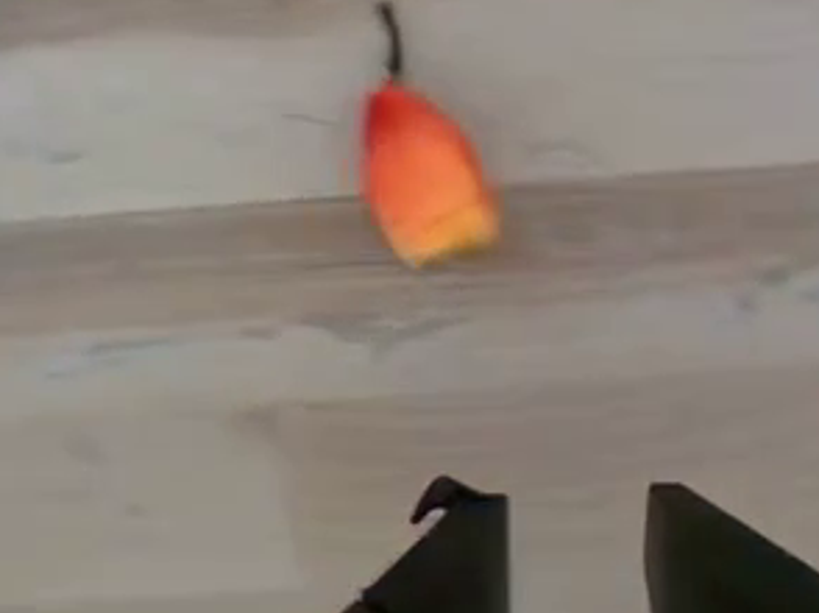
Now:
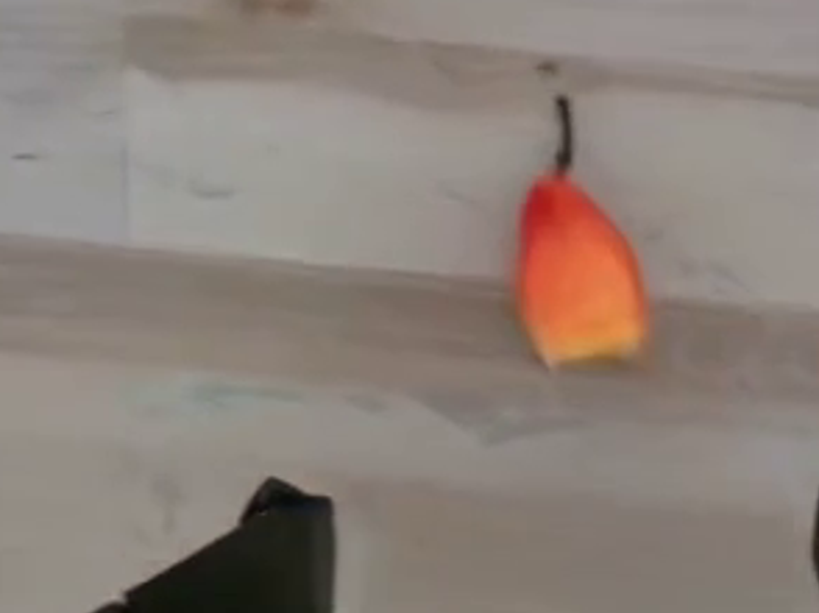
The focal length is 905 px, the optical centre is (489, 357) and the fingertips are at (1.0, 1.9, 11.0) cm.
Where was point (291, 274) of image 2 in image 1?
[158, 222]
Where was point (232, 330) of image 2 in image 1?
[114, 286]
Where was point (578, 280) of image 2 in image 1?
[421, 180]
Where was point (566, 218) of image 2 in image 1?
[403, 123]
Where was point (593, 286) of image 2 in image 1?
[437, 184]
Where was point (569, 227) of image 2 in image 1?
[407, 130]
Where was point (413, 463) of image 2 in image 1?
[309, 383]
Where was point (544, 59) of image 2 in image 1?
out of view
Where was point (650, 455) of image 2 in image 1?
[532, 337]
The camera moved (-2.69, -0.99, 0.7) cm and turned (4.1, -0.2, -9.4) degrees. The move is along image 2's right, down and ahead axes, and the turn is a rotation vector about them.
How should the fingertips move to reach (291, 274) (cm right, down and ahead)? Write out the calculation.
Same point in image 1: (158, 222)
Lens distortion: small
With the camera's turn undone = (158, 222) rotated by (-4.1, 0.2, 9.4) degrees = (186, 236)
Shift in x = 186 - 291 = -105 px
Pixels from centre = 186 - 489 = -303 px
Depth = (focal length * move right - pixels from centre * move ahead) / shift = (905 * (-2.69) - (-303) * 0.7) / (-105) = (-2434.45 - (-212.1)) / (-105) = -2222.35 / (-105) = 21.2 cm
Right of the camera = (x - centre x) * depth / focal length = (291 - 489) * 21.2 / 905 = -4.6 cm
Down from the camera = (y - centre y) * depth / focal length = (274 - 357) * 21.2 / 905 = -1.9 cm
From the fingertips = (right, down, depth) - fingertips = (-4.6, -1.9, 21.2) - (1.0, 1.9, 11.0) = (-5.6, -3.8, 10.2) cm
If I closed now, would that point be between the fingertips? no
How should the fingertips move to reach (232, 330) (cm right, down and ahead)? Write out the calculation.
Same point in image 1: (114, 286)
Lens distortion: small
With the camera's turn undone = (114, 286) rotated by (-4.1, 0.2, 9.4) degrees = (131, 291)
Shift in x = 131 - 232 = -101 px
Pixels from centre = 131 - 489 = -358 px
Depth = (focal length * move right - pixels from centre * move ahead) / shift = (905 * (-2.69) - (-358) * 0.7) / (-101) = (-2434.45 - (-250.6)) / (-101) = -2183.85 / (-101) = 21.6 cm
Right of the camera = (x - centre x) * depth / focal length = (232 - 489) * 21.6 / 905 = -6.1 cm
Down from the camera = (y - centre y) * depth / focal length = (330 - 357) * 21.6 / 905 = -0.6 cm
From the fingertips = (right, down, depth) - fingertips = (-6.1, -0.6, 21.6) - (1.0, 1.9, 11.0) = (-7.1, -2.5, 10.6) cm
If I closed now, would that point be between the fingertips? no
